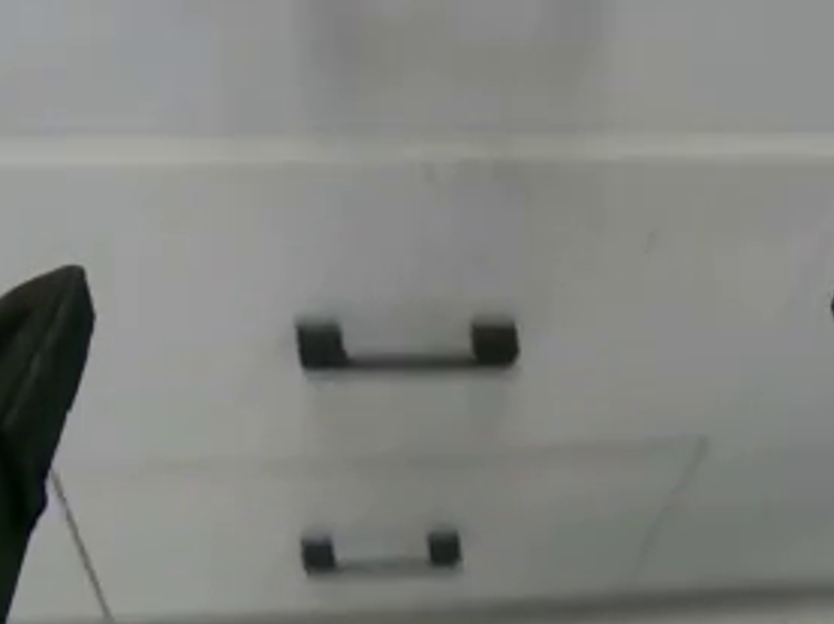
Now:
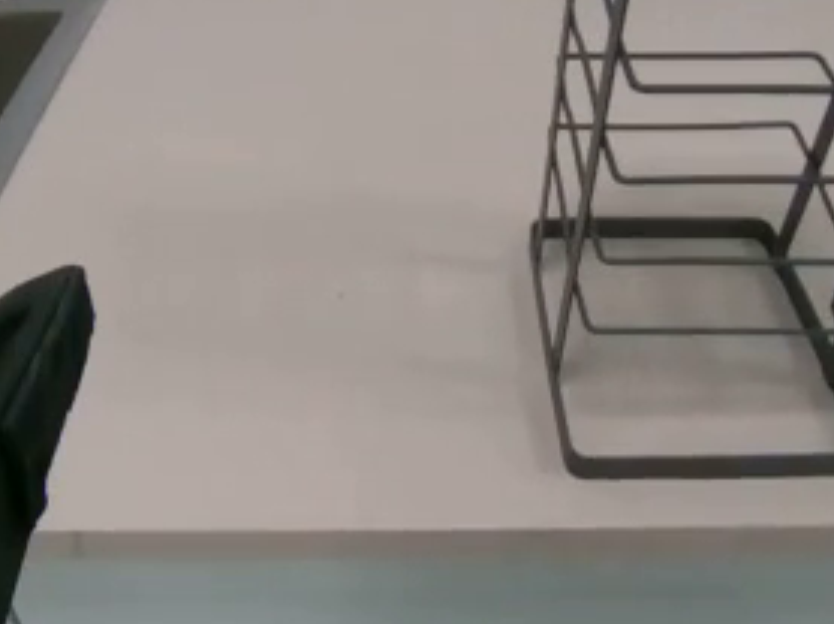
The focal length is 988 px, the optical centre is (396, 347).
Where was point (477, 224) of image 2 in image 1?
out of view
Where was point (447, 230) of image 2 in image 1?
out of view
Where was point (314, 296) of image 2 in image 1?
out of view
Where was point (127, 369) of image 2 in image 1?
out of view
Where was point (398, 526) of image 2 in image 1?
out of view
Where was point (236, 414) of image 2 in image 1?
out of view
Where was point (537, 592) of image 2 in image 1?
out of view
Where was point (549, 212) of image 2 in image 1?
out of view
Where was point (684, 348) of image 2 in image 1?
out of view
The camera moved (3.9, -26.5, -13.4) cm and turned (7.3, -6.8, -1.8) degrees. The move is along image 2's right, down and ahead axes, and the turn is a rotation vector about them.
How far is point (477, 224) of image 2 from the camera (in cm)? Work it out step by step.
Same point in image 1: out of view, so can't triangulate
Depth ≈ 49.3 cm
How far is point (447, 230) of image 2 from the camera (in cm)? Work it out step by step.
Same point in image 1: out of view, so can't triangulate
Depth ≈ 48.8 cm
